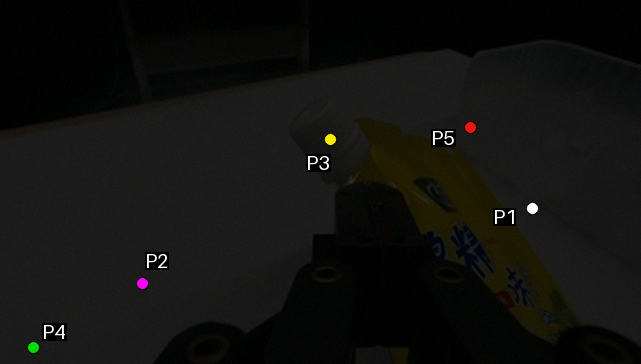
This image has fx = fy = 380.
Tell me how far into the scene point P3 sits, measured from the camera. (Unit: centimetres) The camera is 10.2 cm from point P3.
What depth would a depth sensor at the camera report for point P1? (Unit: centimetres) That's 31.2 cm.
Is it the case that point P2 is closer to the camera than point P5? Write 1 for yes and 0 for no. 1
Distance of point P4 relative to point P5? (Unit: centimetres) 36.2 cm
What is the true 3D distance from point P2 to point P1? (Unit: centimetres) It comes to 30.5 cm.
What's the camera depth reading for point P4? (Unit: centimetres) Looks like 20.3 cm.
